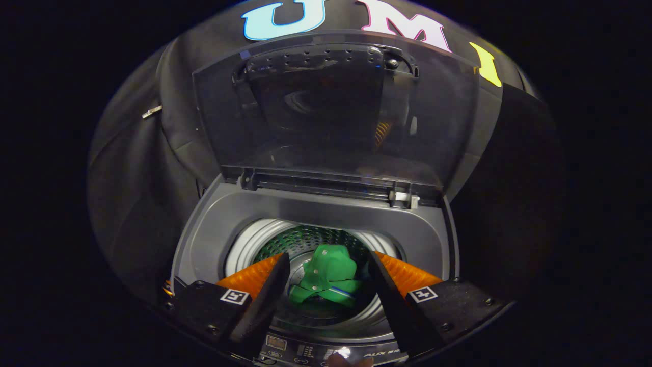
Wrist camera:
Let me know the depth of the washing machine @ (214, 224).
20.7 centimeters.
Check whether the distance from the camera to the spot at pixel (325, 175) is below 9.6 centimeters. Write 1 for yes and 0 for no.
0
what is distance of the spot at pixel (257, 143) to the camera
20.5 centimeters.
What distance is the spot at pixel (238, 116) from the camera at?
17.3 centimeters.
